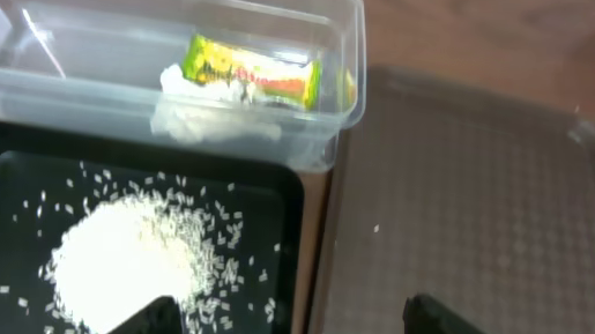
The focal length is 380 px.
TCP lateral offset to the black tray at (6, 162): 24.0 cm left
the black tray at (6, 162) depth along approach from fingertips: 21.8 cm
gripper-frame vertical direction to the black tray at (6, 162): down
